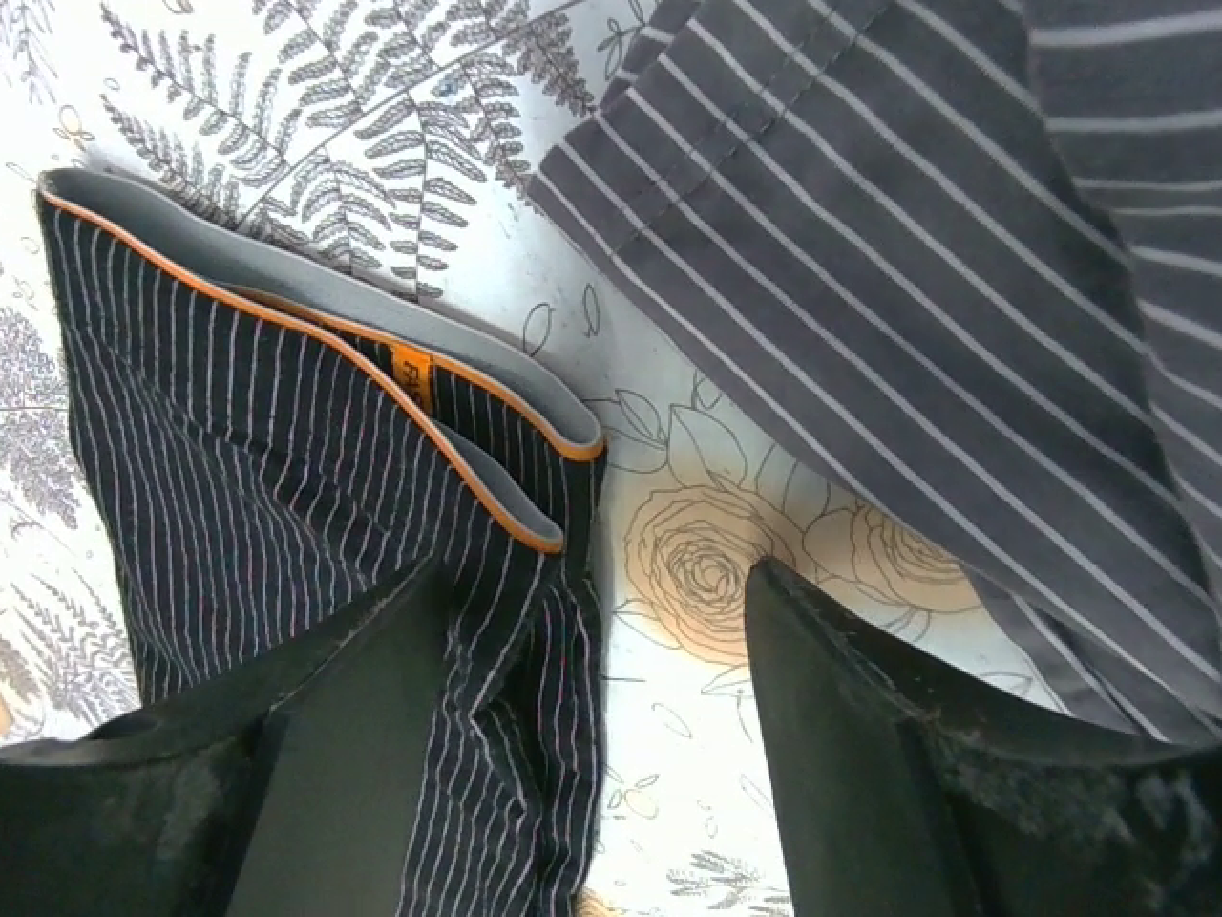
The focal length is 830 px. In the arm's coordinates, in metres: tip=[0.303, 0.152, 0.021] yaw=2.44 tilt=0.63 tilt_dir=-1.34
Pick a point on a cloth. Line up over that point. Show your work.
Cloth: at (1003, 230)
Spot straight below the gripper: (638, 524)
Gap right in the image ≈ 0.054 m
Gap up in the image ≈ 0.064 m
Image right, in the arm's axes = (cos(yaw), sin(yaw)) = (cos(2.44), sin(2.44)) = (-0.764, 0.645)
Image up, in the arm's axes = (-sin(yaw), cos(yaw)) = (-0.645, -0.764)
Move = gap right · image right + gap up · image up = 0.054 · (-0.764, 0.645) + 0.064 · (-0.645, -0.764) = (-0.083, -0.014) m
New position = tip + move = (0.303, 0.152) + (-0.083, -0.014) = (0.220, 0.138) m
Distance to move = √((-0.083)² + (-0.014)²) = 0.084 m
Lined up before moving (within 0.02 m)? 0.084 ≥ 0.02, so no
